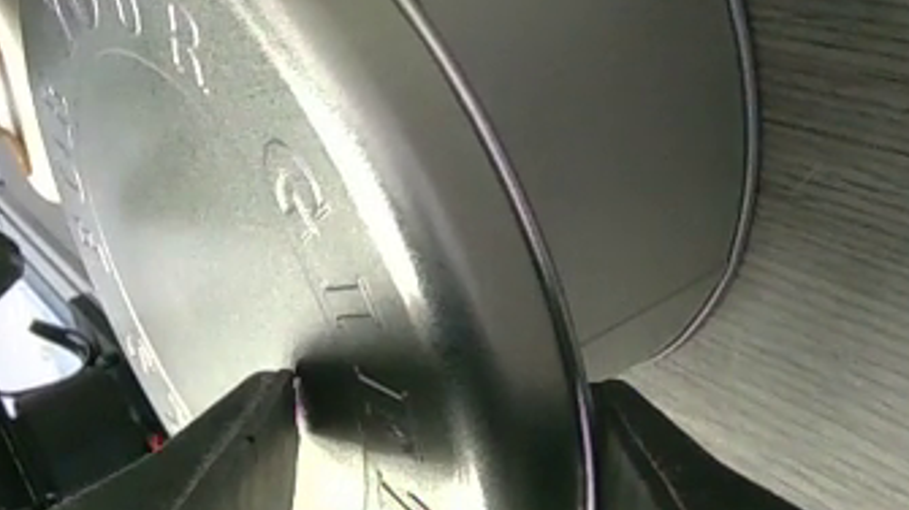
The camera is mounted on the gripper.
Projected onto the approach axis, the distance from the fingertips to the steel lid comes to 1.0 cm.
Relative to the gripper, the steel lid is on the left.
